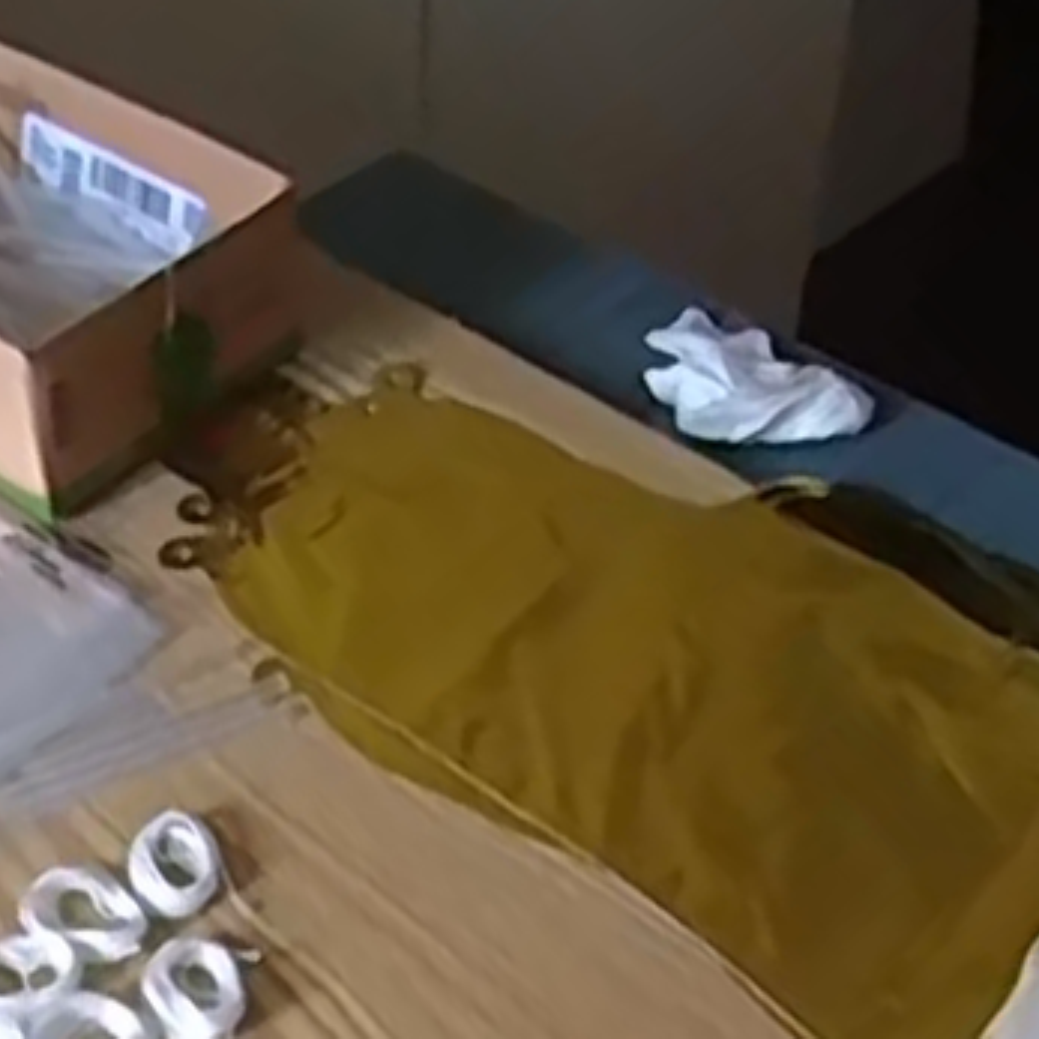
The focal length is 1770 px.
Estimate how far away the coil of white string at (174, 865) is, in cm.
46.5
